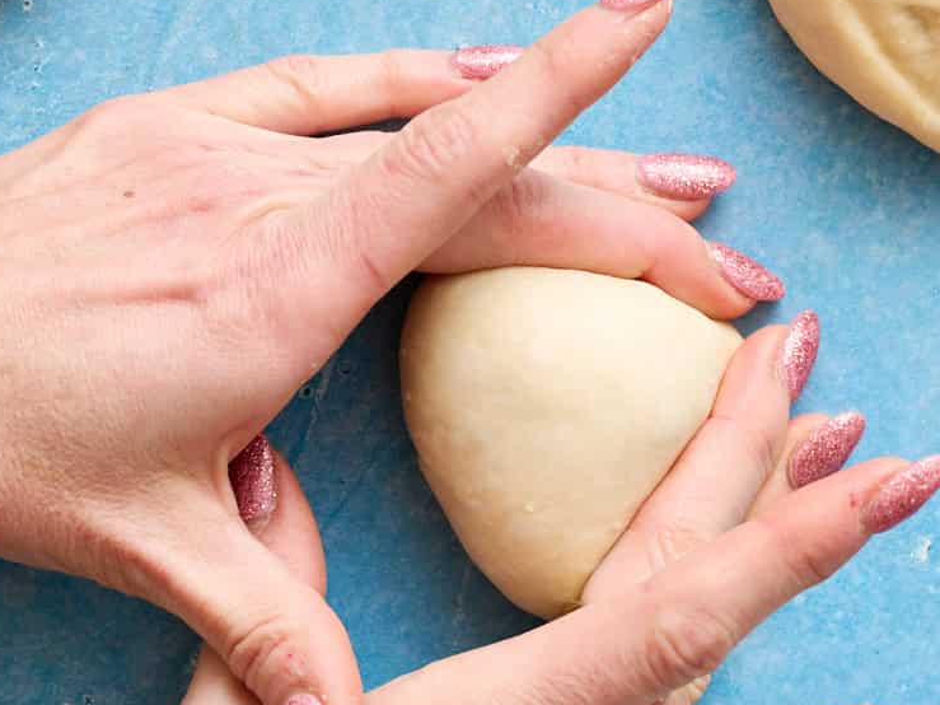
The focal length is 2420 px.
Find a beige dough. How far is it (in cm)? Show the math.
Location: (552, 415)
Edge pixels: (491, 579), (604, 278)
Span in the image = √((604 - 491)² + (579 - 278)²) = 322 px
Actual span ≈ 6.0 cm
Distance from the camera = focal length · actual span / span in the image = 2420 · 6.0 / 322 = 45.1 cm
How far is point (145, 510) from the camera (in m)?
0.420
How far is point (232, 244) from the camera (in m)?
0.420
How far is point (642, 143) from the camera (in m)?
0.482
